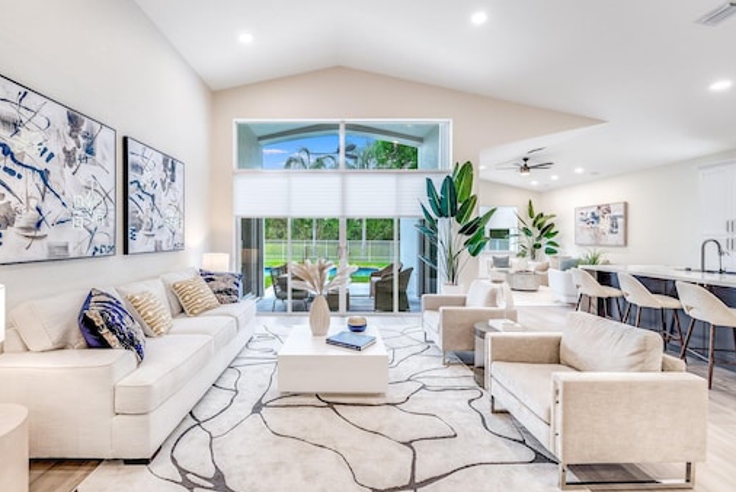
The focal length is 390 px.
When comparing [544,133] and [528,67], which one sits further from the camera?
[544,133]

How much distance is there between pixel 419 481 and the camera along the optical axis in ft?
6.82

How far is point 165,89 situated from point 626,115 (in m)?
5.90

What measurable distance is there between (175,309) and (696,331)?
5.43 m

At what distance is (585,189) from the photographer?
380 inches

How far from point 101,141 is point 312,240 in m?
3.26

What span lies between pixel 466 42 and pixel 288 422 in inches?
170

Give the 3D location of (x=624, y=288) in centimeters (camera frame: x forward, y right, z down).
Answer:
(446, 277, 46)

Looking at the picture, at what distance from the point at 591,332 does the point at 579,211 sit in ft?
26.7

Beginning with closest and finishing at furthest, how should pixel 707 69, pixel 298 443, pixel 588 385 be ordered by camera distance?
pixel 588 385 < pixel 298 443 < pixel 707 69

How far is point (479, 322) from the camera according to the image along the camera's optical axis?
153 inches

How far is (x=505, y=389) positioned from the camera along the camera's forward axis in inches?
104

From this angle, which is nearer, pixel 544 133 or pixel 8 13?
pixel 8 13

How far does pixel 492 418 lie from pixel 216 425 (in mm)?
1900

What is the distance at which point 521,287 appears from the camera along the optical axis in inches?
378

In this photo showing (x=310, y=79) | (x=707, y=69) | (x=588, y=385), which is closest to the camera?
(x=588, y=385)

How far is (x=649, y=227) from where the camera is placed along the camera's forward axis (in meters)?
7.85

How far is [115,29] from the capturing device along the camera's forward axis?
3240mm

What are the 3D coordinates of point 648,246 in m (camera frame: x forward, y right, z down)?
(7.92, 5.37, 0.00)

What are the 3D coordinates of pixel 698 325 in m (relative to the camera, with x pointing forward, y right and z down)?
(4.32, 3.42, 0.82)

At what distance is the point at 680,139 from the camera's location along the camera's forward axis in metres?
6.07

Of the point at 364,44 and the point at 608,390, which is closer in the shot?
the point at 608,390

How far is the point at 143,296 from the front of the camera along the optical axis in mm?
3103
